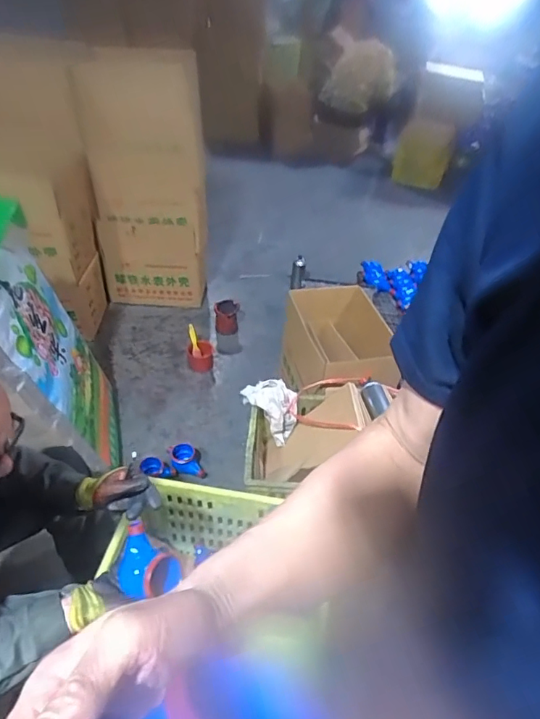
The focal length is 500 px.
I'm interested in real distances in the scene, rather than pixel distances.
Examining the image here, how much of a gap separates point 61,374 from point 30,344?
150 millimetres

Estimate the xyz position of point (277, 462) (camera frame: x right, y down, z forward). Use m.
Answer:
(0.021, 0.307, 1.451)

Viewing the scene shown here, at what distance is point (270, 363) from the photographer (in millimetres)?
2068

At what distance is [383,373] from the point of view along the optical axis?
4.767ft

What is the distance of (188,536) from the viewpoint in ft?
4.423

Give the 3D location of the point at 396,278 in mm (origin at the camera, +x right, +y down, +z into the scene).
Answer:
(520, -326, 2083)

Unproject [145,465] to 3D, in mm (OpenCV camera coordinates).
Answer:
(-388, 332, 1527)

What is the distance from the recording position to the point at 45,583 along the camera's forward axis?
51.23 inches

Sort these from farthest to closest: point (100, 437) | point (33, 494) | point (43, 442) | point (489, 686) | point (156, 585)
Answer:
point (100, 437) → point (43, 442) → point (33, 494) → point (156, 585) → point (489, 686)

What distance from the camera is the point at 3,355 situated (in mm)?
1123

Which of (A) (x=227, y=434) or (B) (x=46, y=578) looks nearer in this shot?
(B) (x=46, y=578)

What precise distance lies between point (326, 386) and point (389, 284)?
0.804 metres

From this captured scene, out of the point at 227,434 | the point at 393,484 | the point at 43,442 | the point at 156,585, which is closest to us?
the point at 393,484

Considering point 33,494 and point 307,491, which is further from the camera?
point 33,494

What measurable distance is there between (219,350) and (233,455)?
53.0cm

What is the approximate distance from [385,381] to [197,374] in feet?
2.495

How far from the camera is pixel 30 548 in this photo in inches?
51.06

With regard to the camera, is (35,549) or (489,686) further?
(35,549)

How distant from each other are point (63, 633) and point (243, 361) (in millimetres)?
1399

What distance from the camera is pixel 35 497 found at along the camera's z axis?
2.937ft

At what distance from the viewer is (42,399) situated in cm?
122.3

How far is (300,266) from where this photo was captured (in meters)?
2.141

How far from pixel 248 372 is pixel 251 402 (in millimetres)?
604
